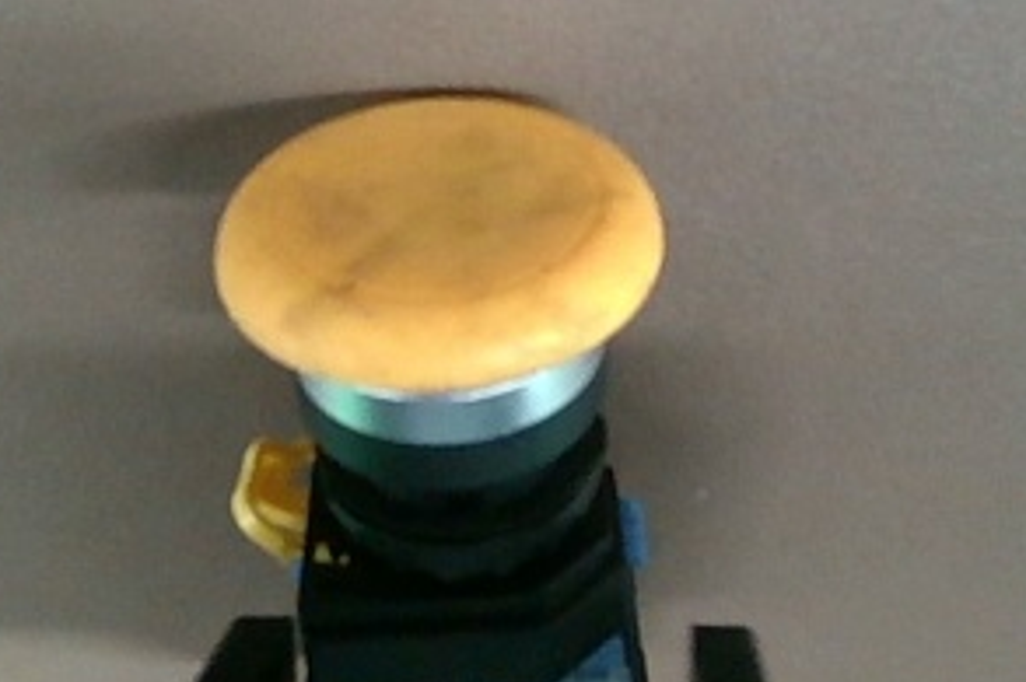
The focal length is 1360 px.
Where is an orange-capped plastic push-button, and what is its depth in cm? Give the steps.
Pixel: (442, 239)
Opposite edges: (215, 243), (663, 243)
Size in pixels = 663 − 215 = 448 px
Actual size ≈ 3.7 cm
Distance = focal length × actual size / size in pixels = 1360 × 3.7 / 448 = 11.2 cm
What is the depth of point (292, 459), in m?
0.141
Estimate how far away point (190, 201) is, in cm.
13.6
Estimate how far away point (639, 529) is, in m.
0.146
